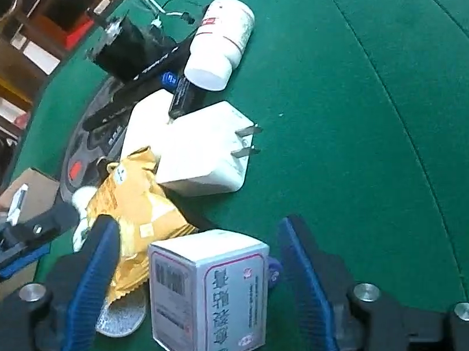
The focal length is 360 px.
**If the image were flipped left-to-right, on which side of the bottle near 219,38 would the packet near 141,212 be, right or left?**
Right

**If the packet near 141,212 tows the bottle near 219,38 behind it, which way is the pair heading in the image, left or right?**
Left

**If a loop walks image rows from top to bottom, which of the packet near 141,212 or the charger does it hit last?**
The packet

